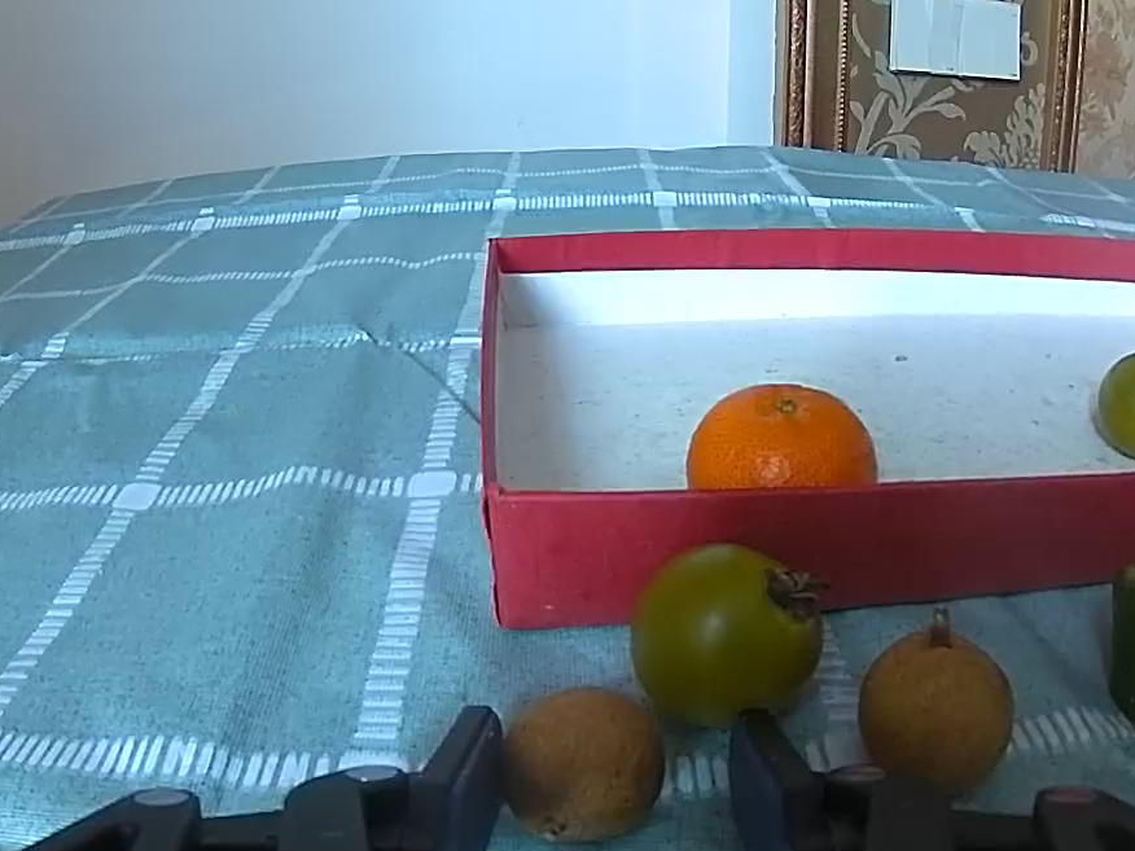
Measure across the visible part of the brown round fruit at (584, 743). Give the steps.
True span ≈ 2.5 cm
Edges: (584, 688), (584, 842)
Span in pixels = 842 − 688 = 154 px
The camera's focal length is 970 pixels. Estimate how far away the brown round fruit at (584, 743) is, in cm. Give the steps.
Depth = focal length × true span ÷ span in pixels = 970 × 2.5 ÷ 154 = 15.7 cm
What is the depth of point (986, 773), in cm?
15.9
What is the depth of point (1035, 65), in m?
0.941
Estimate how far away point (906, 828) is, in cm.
9.0
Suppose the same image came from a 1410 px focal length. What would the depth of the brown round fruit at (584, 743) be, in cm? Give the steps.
Depth = focal length × true span ÷ span in pixels = 1410 × 2.5 ÷ 154 = 22.9 cm
